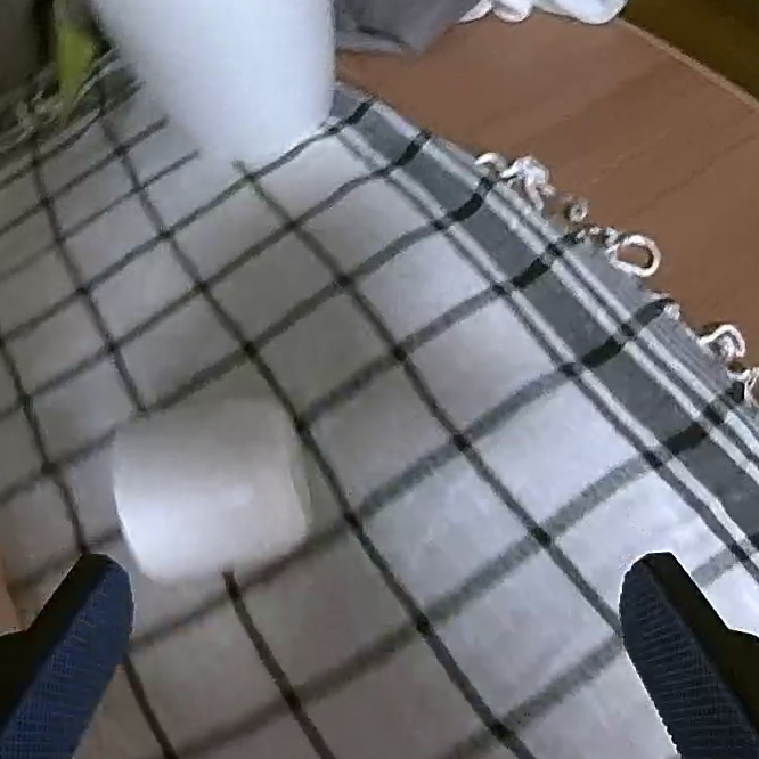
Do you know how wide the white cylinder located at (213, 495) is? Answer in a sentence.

The white cylinder located at (213, 495) measures 0.07 m across.

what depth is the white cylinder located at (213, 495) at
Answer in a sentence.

The distance from the camera to the white cylinder located at (213, 495) is 0.25 m.

